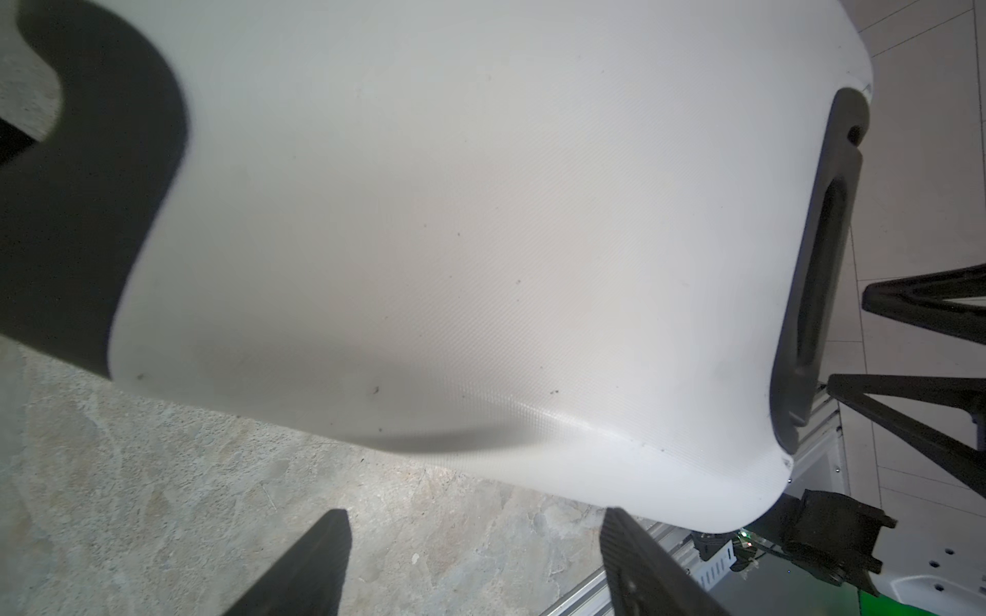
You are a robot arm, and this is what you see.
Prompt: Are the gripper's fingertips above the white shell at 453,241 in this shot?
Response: No.

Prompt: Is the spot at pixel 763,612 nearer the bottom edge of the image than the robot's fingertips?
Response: Yes.

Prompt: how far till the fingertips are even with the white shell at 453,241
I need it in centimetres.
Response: It's 3.5 centimetres.

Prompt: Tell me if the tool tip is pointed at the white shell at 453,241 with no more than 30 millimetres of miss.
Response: No.

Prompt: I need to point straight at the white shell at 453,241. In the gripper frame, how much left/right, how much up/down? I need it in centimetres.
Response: It's 0.8 centimetres left and 6.2 centimetres up.

